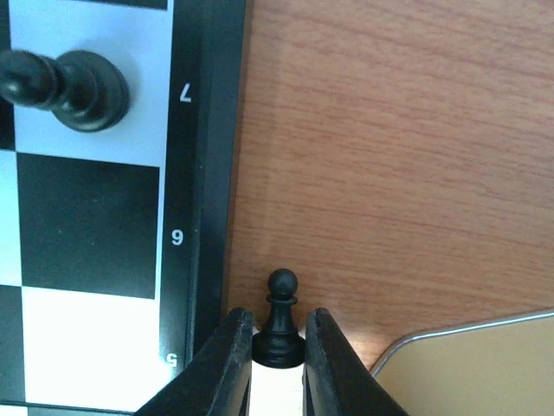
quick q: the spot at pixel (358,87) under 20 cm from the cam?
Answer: yes
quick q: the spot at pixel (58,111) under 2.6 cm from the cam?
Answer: no
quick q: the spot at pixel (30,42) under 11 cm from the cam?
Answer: yes
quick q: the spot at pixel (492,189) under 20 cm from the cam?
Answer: yes
